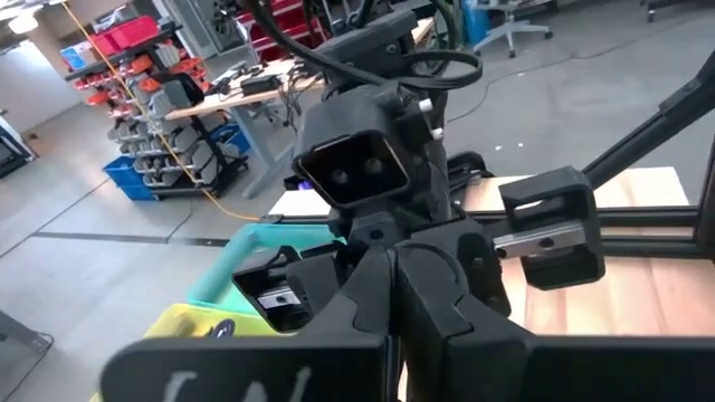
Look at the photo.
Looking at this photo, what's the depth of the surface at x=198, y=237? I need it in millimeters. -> 2738mm
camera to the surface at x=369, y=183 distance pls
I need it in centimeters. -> 17.4cm
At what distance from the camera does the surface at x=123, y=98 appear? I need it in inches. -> 111.7in
